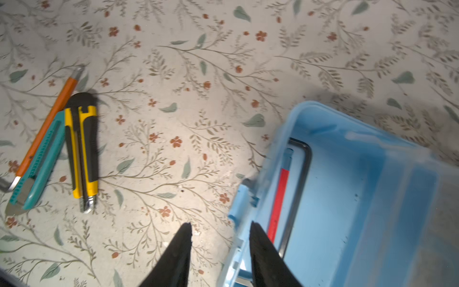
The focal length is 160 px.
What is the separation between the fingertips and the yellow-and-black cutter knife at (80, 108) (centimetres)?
Around 26.4 centimetres to the yellow-and-black cutter knife at (80, 108).
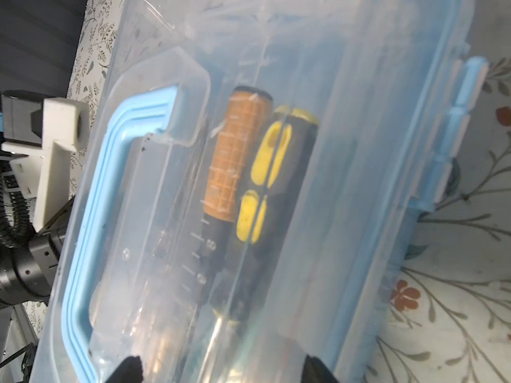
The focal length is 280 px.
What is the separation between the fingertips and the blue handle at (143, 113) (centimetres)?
Around 11.8 centimetres to the blue handle at (143, 113).
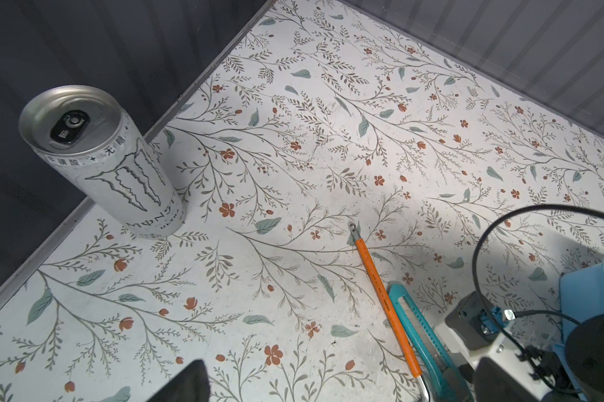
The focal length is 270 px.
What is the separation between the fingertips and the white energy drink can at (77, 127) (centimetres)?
Around 21.6 centimetres to the white energy drink can at (77, 127).
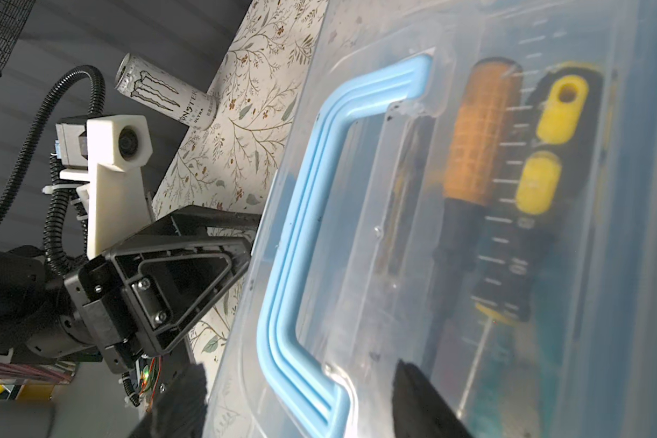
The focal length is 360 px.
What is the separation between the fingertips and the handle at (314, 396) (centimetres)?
Around 4.9 centimetres to the handle at (314, 396).
